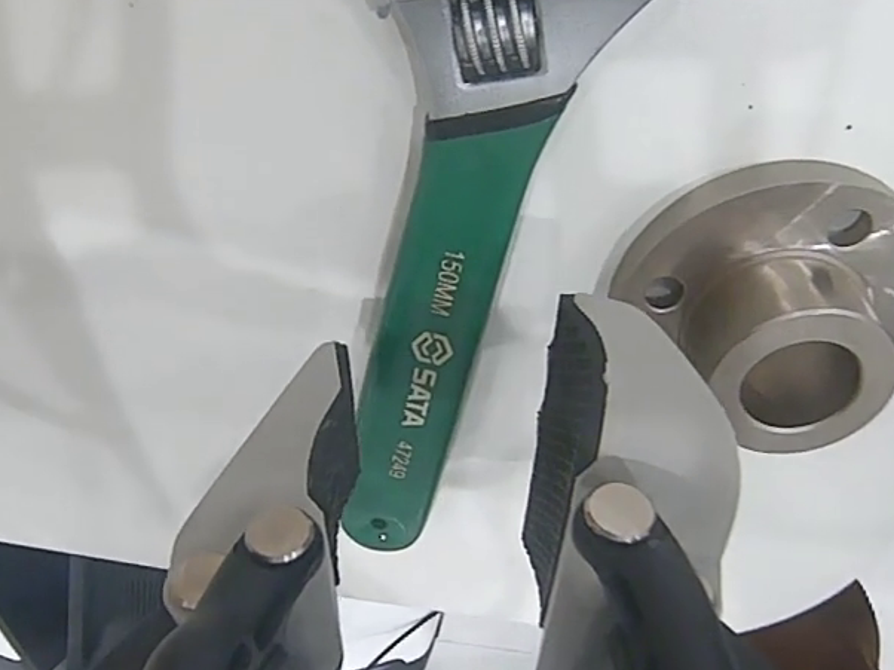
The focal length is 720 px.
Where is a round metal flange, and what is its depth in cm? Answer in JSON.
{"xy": [798, 281], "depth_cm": 11.0}
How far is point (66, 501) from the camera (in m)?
0.185
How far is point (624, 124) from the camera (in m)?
0.111
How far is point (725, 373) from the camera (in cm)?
11.3
